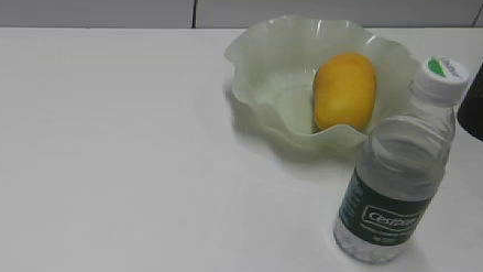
need width of the bottle
Write numbers in words. Answer: six centimetres
Could you check which is nearer to the camera, the mango or the bottle? Answer: the bottle
How long is the bottle, as best you can tell? Write numbers in words. Answer: seventeen centimetres
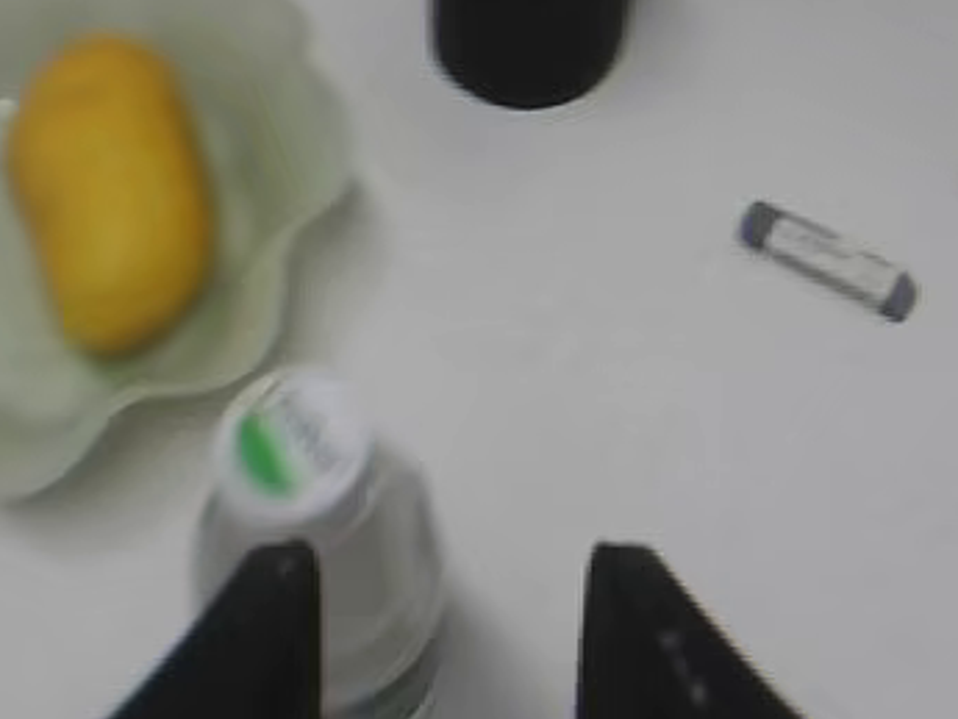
need width of the mango
Write numbers in words. Answer: six centimetres
Could you check which is nearer to the camera, the bottle or the mango? Answer: the bottle
